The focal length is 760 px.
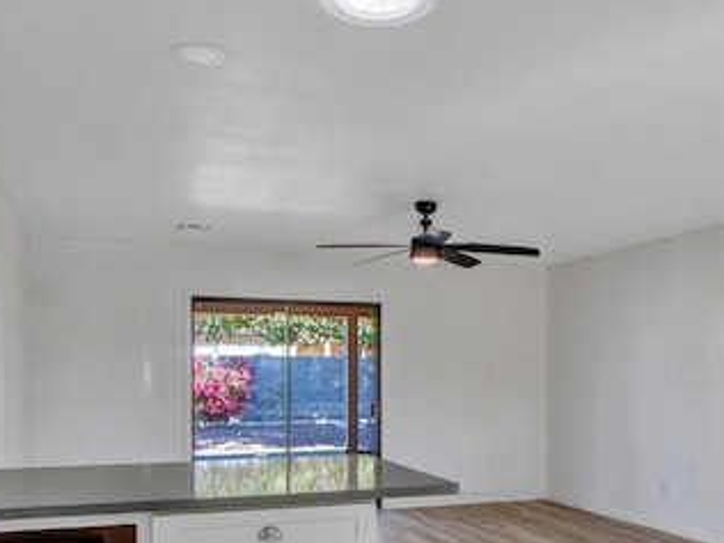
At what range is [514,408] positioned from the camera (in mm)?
7694

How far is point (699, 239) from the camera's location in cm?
587

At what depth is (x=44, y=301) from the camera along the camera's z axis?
6565mm

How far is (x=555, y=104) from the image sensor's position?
3.23m

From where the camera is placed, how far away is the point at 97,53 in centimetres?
282

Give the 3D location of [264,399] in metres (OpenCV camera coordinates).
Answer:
(-0.90, 1.21, 7.04)

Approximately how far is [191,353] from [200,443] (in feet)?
2.72

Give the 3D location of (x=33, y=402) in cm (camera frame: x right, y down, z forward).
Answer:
(-272, 110, 639)

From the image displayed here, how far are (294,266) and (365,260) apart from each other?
26.3 inches

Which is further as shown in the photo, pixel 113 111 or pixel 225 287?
pixel 225 287

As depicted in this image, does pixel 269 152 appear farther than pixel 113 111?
Yes

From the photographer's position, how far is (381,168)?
4.28 meters

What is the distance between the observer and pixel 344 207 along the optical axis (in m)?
5.25

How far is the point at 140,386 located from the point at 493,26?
16.8ft

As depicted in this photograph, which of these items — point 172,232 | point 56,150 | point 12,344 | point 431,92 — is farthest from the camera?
point 172,232

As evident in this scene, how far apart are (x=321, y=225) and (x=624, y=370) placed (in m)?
3.02

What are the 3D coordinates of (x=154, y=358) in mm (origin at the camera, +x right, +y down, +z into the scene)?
(-1814, 788, 6762)

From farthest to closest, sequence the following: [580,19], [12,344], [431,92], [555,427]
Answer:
[555,427] > [12,344] > [431,92] > [580,19]

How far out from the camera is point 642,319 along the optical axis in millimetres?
6448

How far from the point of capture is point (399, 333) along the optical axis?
24.3ft

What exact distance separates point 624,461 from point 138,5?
568 centimetres

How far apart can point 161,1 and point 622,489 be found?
5.77 m

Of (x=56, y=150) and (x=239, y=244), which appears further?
(x=239, y=244)
